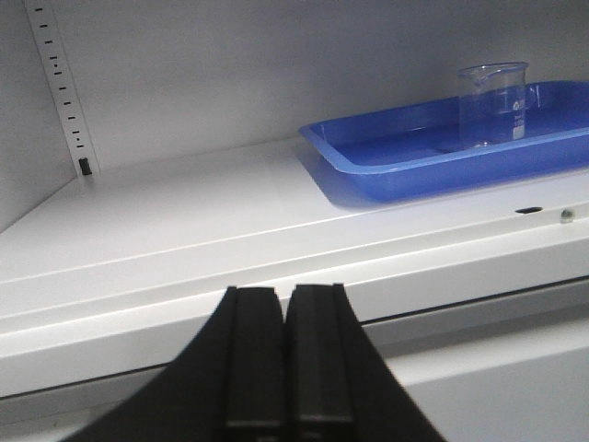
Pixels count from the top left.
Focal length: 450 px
In this image, pixel column 228, row 106 is behind pixel column 523, row 141 by roughly 32.1 centimetres.
The distance between the camera and pixel column 420, row 344 comes out to 26.0 centimetres.
A string stretched from pixel column 191, row 75 to pixel column 407, row 284 would measure 46.9 centimetres.
